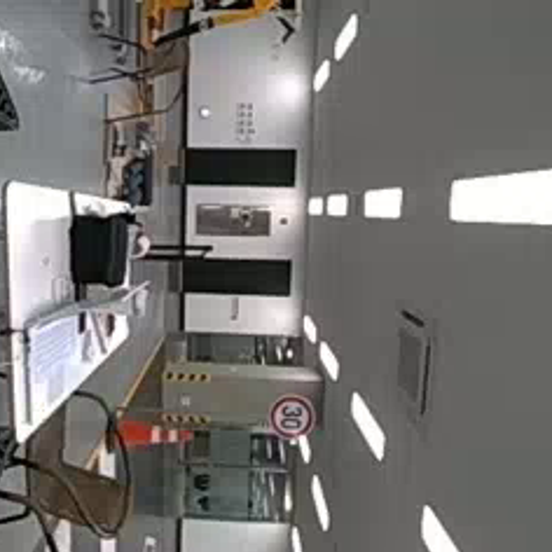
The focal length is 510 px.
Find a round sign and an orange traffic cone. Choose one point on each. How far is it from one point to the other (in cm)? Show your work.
Round sign: at (291, 415), depth ≈ 522.9 cm
Orange traffic cone: at (143, 433), depth ≈ 490.2 cm
Gap in the image plane ≈ 148.5 cm
Depth gap = 522.9 - 490.2 = 32.7 cm
Straight-line distance = √(gap in the image plane² + depth gap²) = √(148.5² + 32.7²) = 152.1 cm
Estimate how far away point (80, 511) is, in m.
1.84
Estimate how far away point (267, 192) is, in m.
8.98
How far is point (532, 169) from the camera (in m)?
2.63
